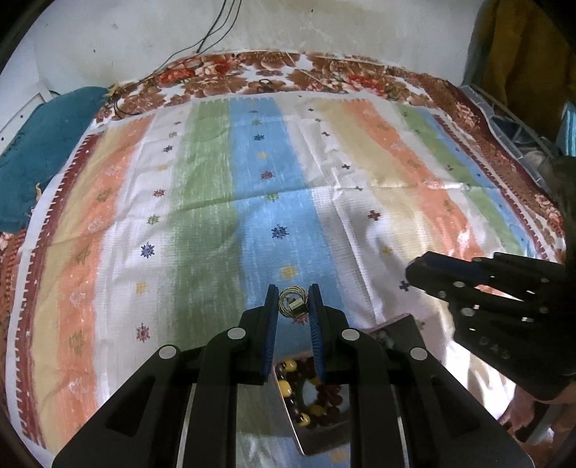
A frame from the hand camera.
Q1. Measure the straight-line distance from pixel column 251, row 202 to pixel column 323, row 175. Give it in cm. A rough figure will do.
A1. 13 centimetres.

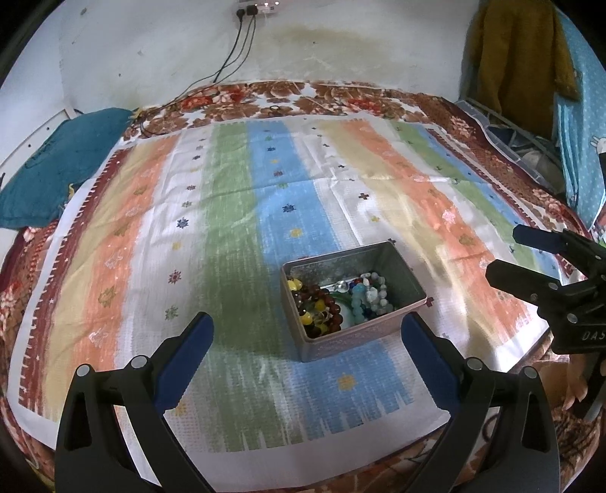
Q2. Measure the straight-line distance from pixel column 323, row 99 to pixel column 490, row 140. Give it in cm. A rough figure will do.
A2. 89 centimetres.

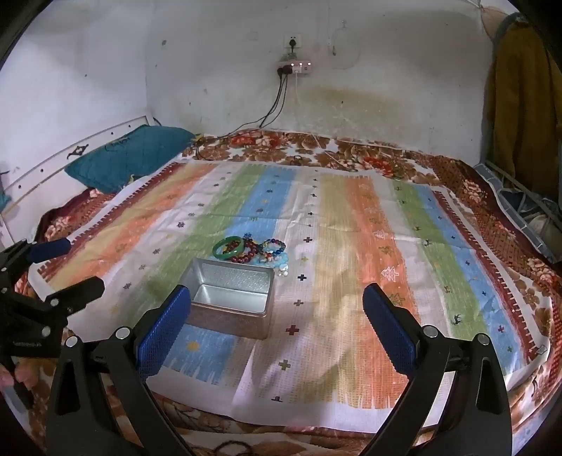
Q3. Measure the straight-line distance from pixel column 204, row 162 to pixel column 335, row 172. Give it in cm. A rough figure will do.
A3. 58 centimetres.

